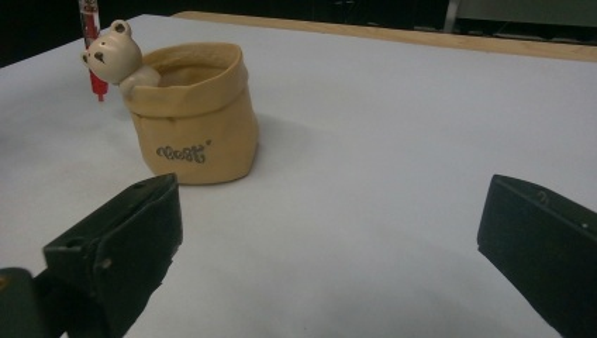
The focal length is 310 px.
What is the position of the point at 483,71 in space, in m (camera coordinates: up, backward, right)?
(0.095, -0.297, 0.181)

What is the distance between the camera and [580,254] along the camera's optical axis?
6.1 centimetres

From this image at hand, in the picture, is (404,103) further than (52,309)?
Yes

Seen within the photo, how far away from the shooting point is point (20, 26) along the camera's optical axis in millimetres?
514

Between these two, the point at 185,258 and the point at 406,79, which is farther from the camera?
the point at 406,79

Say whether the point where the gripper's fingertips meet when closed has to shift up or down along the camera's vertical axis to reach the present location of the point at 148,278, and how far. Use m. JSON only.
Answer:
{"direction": "down", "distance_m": 0.018}

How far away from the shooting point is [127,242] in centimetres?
6.2

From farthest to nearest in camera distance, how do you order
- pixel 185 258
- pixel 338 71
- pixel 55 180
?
pixel 338 71
pixel 55 180
pixel 185 258

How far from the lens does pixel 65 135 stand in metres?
0.287

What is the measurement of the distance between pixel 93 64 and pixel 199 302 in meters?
0.135

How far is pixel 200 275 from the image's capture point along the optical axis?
166 millimetres

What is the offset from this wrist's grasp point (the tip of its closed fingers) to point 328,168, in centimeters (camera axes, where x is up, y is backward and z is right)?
(0.7, -10.6, 1.3)

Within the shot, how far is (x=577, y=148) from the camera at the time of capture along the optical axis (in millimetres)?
206

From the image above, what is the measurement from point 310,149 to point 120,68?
0.437ft

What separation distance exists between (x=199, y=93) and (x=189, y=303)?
4.36 inches

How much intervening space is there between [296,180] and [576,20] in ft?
5.522

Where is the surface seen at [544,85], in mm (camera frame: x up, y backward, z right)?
(74, -268, 217)

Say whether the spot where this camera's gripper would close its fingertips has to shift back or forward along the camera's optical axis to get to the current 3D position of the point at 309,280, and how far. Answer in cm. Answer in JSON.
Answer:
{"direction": "forward", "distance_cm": 4.5}

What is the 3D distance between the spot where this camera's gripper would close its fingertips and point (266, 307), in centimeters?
7.5

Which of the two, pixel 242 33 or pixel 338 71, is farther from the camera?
pixel 242 33

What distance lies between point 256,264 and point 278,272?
0.51 inches

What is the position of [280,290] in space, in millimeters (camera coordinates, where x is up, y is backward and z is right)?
(-62, -155, -9)

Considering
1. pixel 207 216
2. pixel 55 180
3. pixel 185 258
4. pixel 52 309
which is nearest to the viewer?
pixel 52 309

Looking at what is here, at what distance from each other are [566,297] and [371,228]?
0.372 ft

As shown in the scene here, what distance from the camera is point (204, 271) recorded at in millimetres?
168

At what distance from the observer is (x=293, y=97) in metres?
0.297

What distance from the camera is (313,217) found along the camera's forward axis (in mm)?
187
